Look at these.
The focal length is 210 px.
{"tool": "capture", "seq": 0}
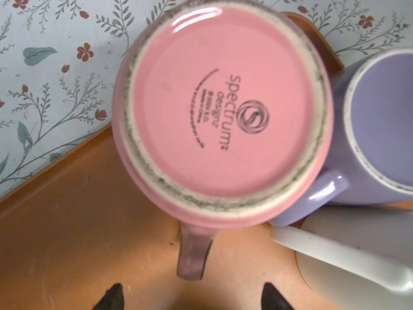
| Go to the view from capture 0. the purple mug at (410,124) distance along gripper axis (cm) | 4.6 |
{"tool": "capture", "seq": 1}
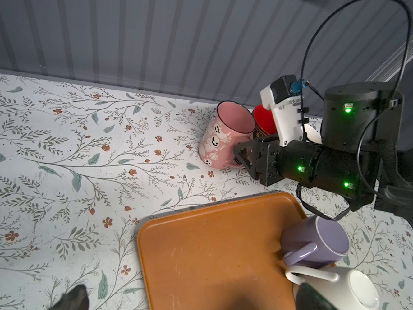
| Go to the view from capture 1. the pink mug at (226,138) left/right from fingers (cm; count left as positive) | -7.3 |
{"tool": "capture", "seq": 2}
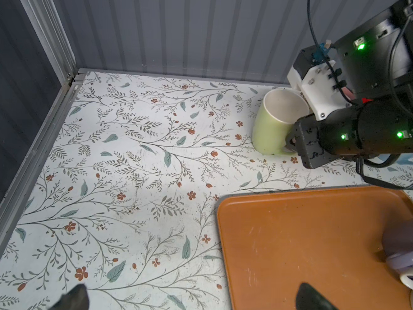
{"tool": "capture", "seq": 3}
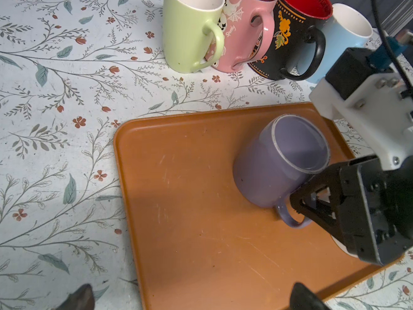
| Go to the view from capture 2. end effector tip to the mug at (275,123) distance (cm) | 33.7 |
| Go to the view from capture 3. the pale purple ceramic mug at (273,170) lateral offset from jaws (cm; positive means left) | -9.3 |
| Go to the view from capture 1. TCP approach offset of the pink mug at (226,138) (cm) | 33.7 |
